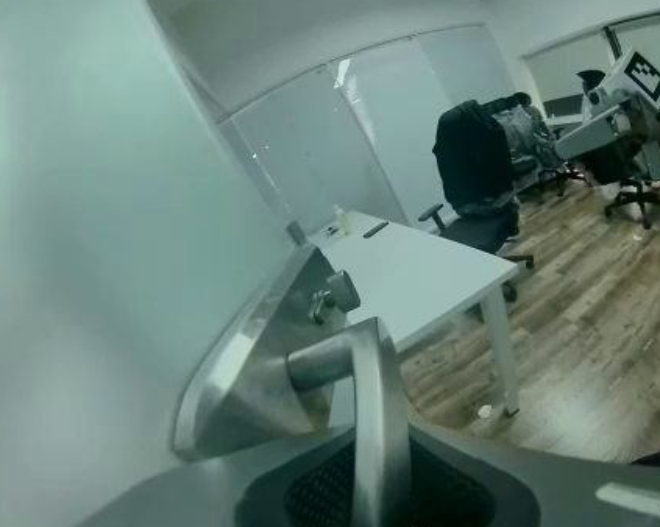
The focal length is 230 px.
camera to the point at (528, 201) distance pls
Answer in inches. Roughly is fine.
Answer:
79 inches
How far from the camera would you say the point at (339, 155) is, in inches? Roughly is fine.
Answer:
98 inches
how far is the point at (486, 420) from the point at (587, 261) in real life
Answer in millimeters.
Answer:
1255 millimeters
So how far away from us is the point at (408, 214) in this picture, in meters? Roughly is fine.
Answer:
2.67 meters
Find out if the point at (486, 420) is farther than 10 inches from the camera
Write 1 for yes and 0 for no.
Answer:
1
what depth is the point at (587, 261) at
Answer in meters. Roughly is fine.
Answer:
0.96 meters
